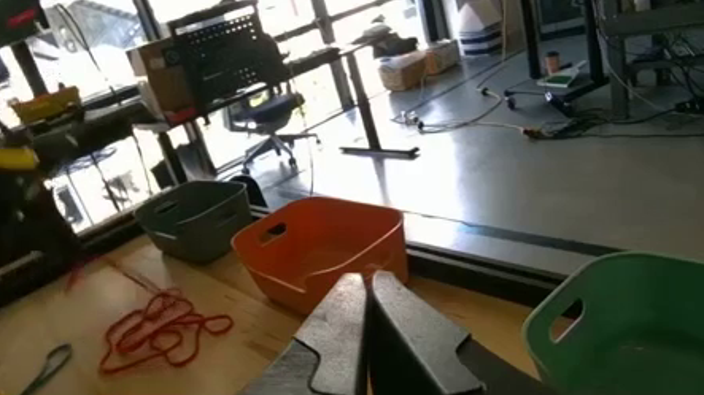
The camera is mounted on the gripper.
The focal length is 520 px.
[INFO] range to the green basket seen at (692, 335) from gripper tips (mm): 253
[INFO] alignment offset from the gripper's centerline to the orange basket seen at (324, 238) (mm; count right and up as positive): [-10, -155]
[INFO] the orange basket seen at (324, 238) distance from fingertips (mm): 407
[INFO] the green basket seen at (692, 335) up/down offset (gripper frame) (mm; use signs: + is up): -105
